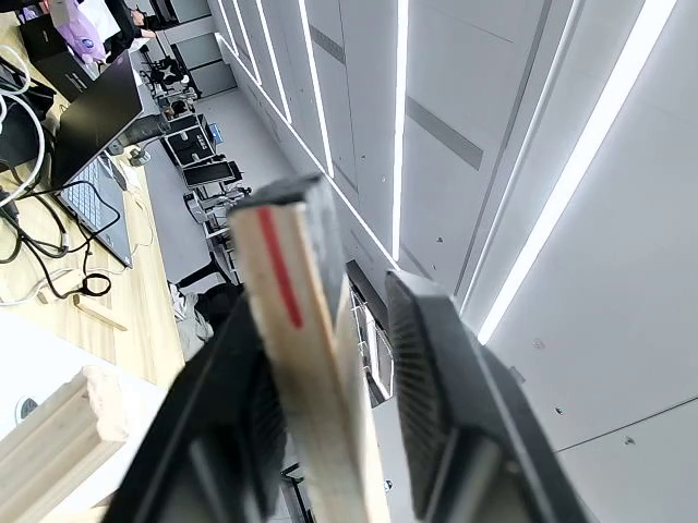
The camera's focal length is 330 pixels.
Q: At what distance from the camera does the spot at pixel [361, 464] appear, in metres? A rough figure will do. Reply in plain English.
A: The spot at pixel [361, 464] appears at a camera distance of 0.07 metres.
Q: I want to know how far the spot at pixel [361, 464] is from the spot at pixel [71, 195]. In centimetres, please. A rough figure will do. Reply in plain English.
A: From the spot at pixel [361, 464] to the spot at pixel [71, 195] it is 85 centimetres.
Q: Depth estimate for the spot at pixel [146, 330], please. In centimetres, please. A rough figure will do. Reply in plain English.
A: The spot at pixel [146, 330] sits 75 centimetres from the camera.
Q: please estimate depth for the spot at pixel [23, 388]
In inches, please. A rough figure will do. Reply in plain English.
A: The spot at pixel [23, 388] is at a depth of 15 inches.
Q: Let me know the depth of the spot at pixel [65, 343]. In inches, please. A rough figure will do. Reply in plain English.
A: Seen from the camera, the spot at pixel [65, 343] lies at a depth of 19 inches.
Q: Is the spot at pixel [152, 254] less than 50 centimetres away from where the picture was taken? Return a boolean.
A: false
